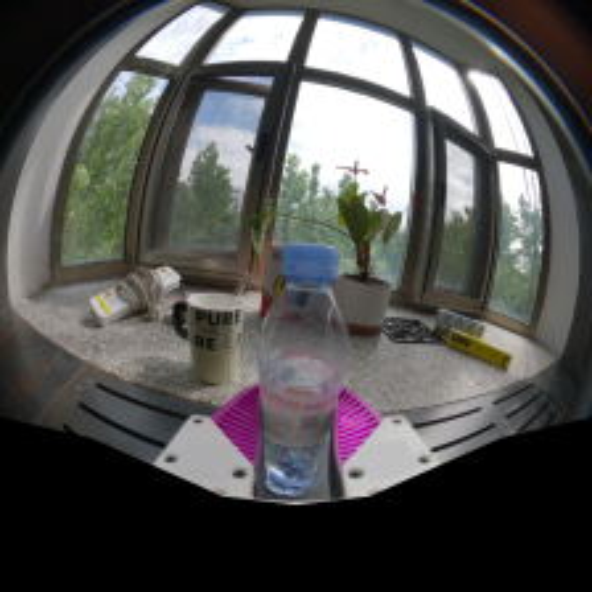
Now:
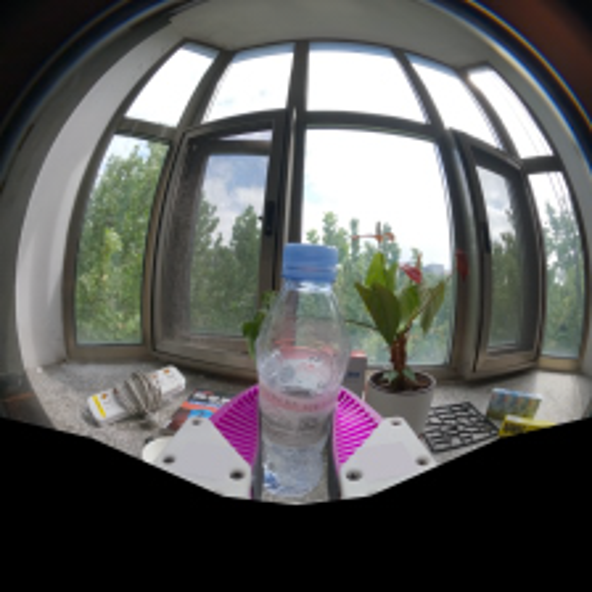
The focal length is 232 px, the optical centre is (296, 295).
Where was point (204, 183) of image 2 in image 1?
[200, 114]
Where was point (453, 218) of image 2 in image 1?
[415, 173]
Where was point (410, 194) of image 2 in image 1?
[382, 147]
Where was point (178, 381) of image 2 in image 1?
[174, 278]
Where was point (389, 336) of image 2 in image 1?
[357, 241]
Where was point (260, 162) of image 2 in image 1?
[256, 102]
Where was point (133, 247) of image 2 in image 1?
[125, 168]
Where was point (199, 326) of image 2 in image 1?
[184, 238]
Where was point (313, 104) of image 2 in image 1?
[311, 62]
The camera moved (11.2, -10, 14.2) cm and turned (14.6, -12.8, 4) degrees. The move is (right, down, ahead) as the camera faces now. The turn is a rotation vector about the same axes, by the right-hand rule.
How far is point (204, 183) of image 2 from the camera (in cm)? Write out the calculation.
Same point in image 1: (200, 114)
Lens distortion: too large to triangulate
Depth by eye ≈ 87.0 cm
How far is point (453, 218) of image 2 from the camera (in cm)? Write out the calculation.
Same point in image 1: (415, 173)
Lens distortion: too large to triangulate
Depth by eye ≈ 74.3 cm
